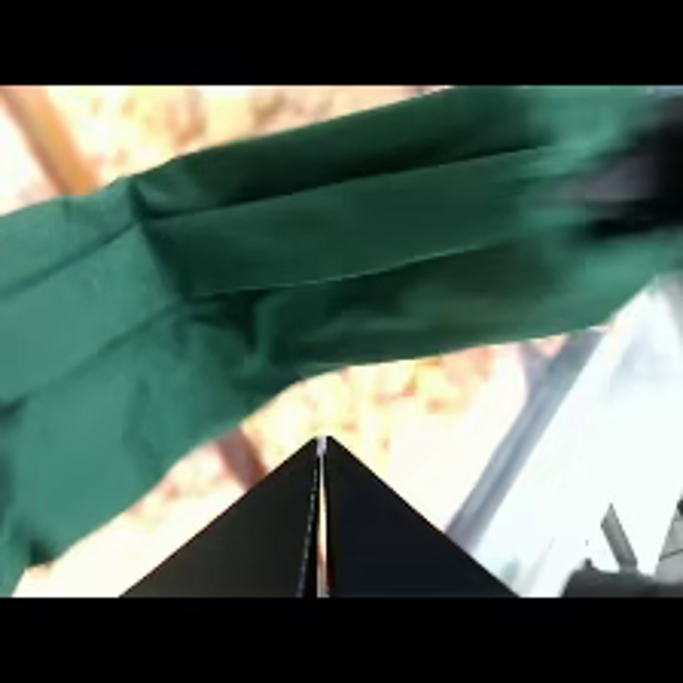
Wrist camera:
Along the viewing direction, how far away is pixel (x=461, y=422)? 65.1 centimeters.
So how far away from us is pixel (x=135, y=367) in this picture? 40.6 centimeters.
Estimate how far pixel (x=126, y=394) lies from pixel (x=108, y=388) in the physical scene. 1.2 centimeters.
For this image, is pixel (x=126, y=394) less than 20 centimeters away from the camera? Nope.
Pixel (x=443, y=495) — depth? 62.8 centimeters.
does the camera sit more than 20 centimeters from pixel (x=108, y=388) Yep.
